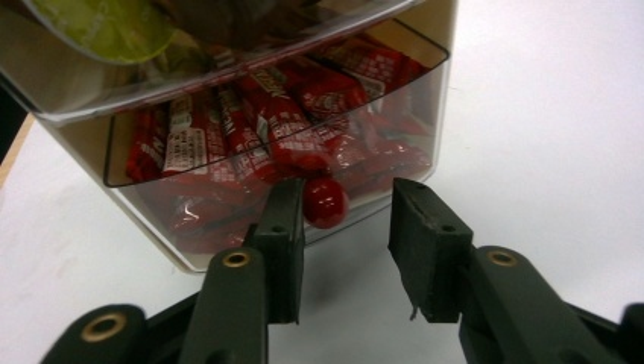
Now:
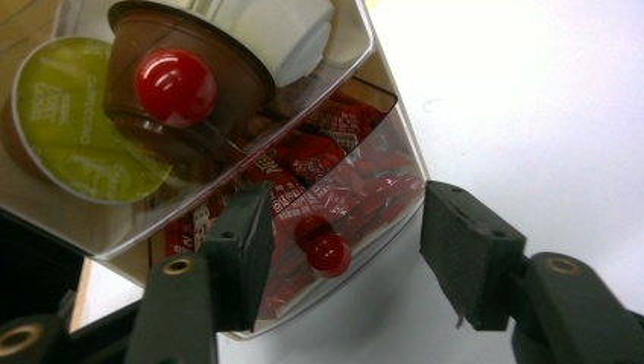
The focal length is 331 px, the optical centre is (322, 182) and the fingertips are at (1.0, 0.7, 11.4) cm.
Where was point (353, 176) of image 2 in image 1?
[368, 127]
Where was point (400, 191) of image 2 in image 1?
[405, 162]
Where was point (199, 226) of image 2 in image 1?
[177, 132]
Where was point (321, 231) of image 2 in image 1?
[320, 174]
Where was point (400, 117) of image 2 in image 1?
[442, 78]
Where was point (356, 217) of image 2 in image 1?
[355, 174]
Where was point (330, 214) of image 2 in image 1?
[332, 161]
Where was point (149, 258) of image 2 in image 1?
[108, 144]
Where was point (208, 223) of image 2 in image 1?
[189, 133]
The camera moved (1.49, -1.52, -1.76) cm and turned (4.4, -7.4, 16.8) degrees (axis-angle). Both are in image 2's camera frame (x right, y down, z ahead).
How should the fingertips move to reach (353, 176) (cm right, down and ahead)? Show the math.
Match in image 1: (368, 127)
Lens distortion: small
Without the rotation = (368, 127) rotated by (-4.4, 7.4, -16.8) degrees = (397, 134)
Disparity in x = 397 - 353 = 44 px
Pixels from centre = 397 - 322 = 75 px
Depth = (focal length * move right - pixels from centre * move ahead) / disparity = (331 * 1.49 - 75 * (-1.76)) / 44 = (493.19 - (-132)) / 44 = 625.19 / 44 = 14.2 cm
Right of the camera = (x - centre x) * depth / focal length = (353 - 322) * 14.2 / 331 = 1.3 cm
Down from the camera = (y - centre y) * depth / focal length = (176 - 182) * 14.2 / 331 = -0.3 cm
Offset = (right, down, depth) - fingertips = (1.3, -0.3, 14.2) - (1.0, 0.7, 11.4) = (0.3, -1.0, 2.8) cm
Would closing now pinch that exact spot? no
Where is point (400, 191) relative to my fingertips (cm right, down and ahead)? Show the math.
Match in image 1: (405, 162)
Lens distortion: small
Without the rotation = (405, 162) rotated by (-4.4, 7.4, -16.8) degrees = (445, 156)
Disparity in x = 445 - 400 = 45 px
Pixels from centre = 445 - 322 = 123 px
Depth = (focal length * move right - pixels from centre * move ahead) / disparity = (331 * 1.49 - 123 * (-1.76)) / 45 = (493.19 - (-216.48)) / 45 = 709.67 / 45 = 15.8 cm
Right of the camera = (x - centre x) * depth / focal length = (400 - 322) * 15.8 / 331 = 3.7 cm
Down from the camera = (y - centre y) * depth / focal length = (191 - 182) * 15.8 / 331 = 0.4 cm
Offset = (right, down, depth) - fingertips = (3.7, 0.4, 15.8) - (1.0, 0.7, 11.4) = (2.7, -0.3, 4.4) cm
Would closing now pinch that exact spot? no
